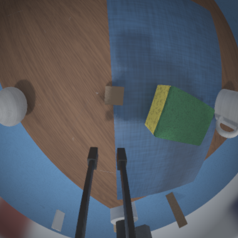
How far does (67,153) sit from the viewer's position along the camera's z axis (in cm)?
16.2

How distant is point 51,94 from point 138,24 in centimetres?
15.9

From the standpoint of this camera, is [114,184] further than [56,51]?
Yes

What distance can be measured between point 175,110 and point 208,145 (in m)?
0.19

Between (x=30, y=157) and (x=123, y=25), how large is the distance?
4.405 feet

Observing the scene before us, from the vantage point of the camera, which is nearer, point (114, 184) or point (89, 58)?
point (89, 58)

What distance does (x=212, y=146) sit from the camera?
7.94 inches

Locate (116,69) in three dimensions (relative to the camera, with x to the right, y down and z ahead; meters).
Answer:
(-0.003, -0.063, 0.130)

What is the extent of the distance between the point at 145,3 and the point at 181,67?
11.7 centimetres

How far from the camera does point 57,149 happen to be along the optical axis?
159mm

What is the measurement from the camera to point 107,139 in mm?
161

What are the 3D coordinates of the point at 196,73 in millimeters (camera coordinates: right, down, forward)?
(132, -75, 141)

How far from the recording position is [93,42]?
116 millimetres

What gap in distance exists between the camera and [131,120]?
15.4 cm

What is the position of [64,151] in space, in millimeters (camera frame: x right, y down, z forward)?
(-89, 54, 161)

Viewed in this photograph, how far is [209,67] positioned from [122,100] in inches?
7.12

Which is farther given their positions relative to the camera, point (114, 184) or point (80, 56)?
point (114, 184)

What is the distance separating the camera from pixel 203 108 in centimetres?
11.8

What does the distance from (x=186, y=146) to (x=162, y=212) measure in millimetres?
2492

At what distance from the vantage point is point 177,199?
1.46m

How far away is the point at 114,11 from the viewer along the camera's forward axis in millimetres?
101
